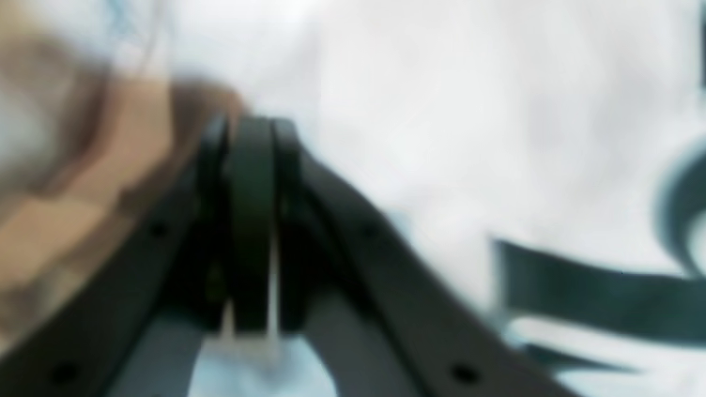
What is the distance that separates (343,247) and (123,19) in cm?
9.1

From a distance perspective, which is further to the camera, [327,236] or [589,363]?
[589,363]

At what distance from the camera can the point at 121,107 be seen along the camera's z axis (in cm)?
13.3

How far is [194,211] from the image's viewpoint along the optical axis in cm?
8.4

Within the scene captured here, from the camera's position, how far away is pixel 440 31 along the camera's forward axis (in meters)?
0.134

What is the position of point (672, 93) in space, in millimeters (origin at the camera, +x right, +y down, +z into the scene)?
(77, -26, 141)

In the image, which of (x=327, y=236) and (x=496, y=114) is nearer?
(x=327, y=236)

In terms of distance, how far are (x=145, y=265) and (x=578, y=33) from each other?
11.6 centimetres

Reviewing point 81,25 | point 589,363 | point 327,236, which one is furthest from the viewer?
point 589,363

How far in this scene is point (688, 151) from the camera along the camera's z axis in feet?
0.484

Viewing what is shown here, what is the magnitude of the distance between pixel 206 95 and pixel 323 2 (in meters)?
0.039

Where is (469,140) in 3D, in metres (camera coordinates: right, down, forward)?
(0.030, -0.016, 0.146)

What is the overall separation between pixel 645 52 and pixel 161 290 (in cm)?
12.6

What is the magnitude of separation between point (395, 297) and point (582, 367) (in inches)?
5.21

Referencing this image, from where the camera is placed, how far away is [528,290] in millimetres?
167

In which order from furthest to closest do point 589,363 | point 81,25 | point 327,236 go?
point 589,363, point 81,25, point 327,236

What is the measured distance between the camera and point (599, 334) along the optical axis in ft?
0.569

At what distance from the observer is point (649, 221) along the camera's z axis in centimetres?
15.7

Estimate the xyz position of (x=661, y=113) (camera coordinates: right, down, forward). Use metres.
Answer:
(0.075, -0.021, 0.143)

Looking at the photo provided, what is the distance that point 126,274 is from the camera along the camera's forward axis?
7.0 centimetres

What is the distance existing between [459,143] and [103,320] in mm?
108

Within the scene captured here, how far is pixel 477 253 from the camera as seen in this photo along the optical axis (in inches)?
6.33
